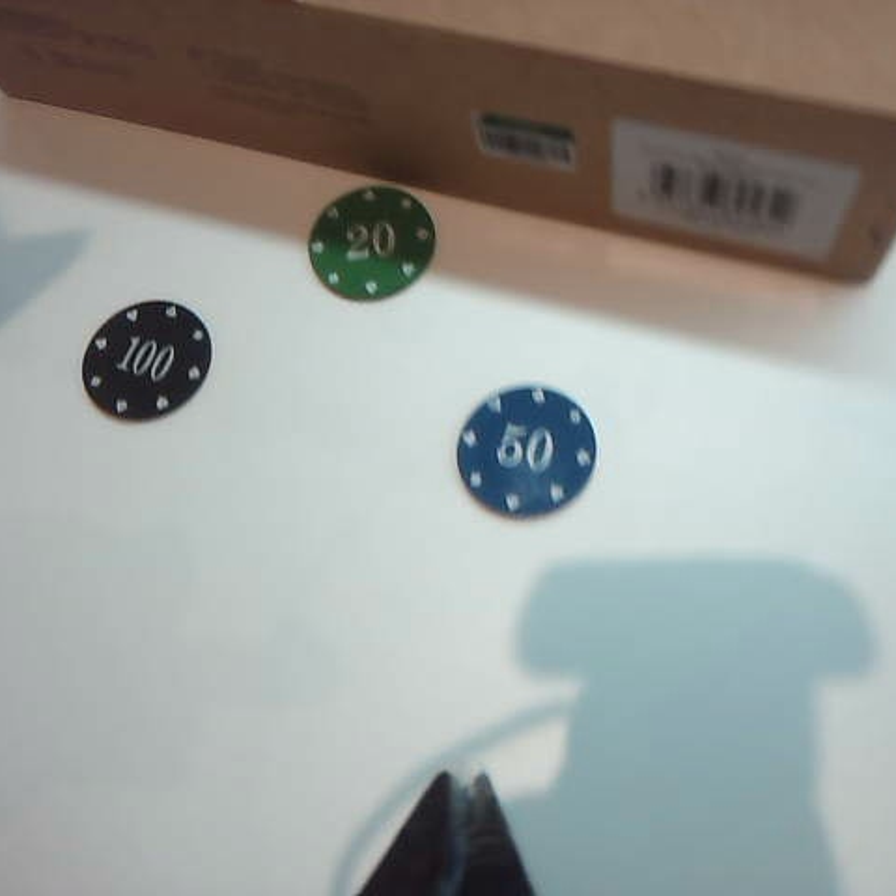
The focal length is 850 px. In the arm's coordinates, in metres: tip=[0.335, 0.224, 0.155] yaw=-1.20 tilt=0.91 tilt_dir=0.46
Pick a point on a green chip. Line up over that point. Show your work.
Green chip: at (374, 234)
Spot straight below the gripper: (563, 770)
Offset right in the picture ≈ -0.058 m
Offset up in the picture ≈ 0.151 m
Picture right, in the arm's axes = (cos(yaw), sin(yaw)) = (cos(-1.20), sin(-1.20)) = (0.362, -0.932)
Picture up, in the arm's axes = (-sin(yaw), cos(yaw)) = (0.932, 0.362)
Move = offset right × picture right + offset up × picture up = -0.058 × (0.362, -0.932) + 0.151 × (0.932, 0.362) = (0.120, 0.109) m
Target = tip + move = (0.335, 0.224) + (0.120, 0.109) = (0.455, 0.333) m
Length of the move = √(0.120² + 0.109²) = 0.162 m
Lined up before moving (within 0.02 m)? 0.162 ≥ 0.02, so no
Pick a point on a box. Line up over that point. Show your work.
Box: at (760, 129)
Spot straight below the gripper: (563, 770)
Offset right in the picture ≈ 0.050 m
Offset up in the picture ≈ 0.138 m
Picture right, in the arm's axes = (cos(yaw), sin(yaw)) = (cos(-1.20), sin(-1.20)) = (0.362, -0.932)
Picture up, in the arm's axes = (-sin(yaw), cos(yaw)) = (0.932, 0.362)
Move = offset right × picture right + offset up × picture up = 0.050 × (0.362, -0.932) + 0.138 × (0.932, 0.362) = (0.147, 0.003) m
Target = tip + move = (0.335, 0.224) + (0.147, 0.003) = (0.482, 0.227) m
Length of the move = √(0.147² + 0.003²) = 0.147 m
Lined up before moving (within 0.02 m)? 0.147 ≥ 0.02, so no
